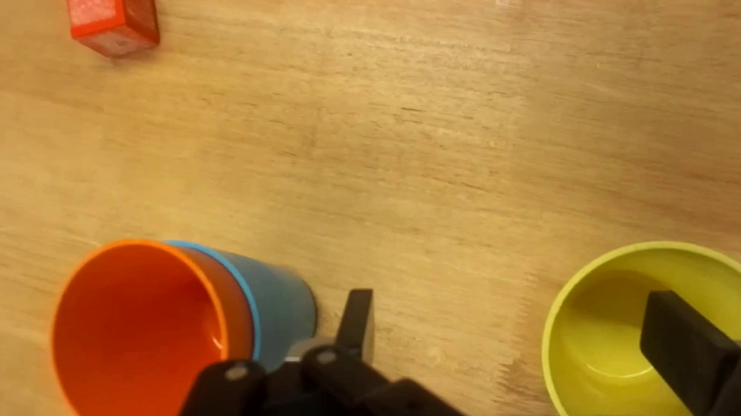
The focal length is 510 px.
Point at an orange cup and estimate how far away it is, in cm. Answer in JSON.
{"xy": [153, 311], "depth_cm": 23.7}
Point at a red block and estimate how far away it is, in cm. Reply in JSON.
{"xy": [114, 24], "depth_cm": 28.0}
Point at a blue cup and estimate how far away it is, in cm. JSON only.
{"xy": [276, 291], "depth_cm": 22.9}
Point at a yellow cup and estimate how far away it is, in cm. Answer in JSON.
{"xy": [604, 381], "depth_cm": 23.9}
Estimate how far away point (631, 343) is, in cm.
24.1
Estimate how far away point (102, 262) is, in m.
0.193
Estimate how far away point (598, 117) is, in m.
0.251
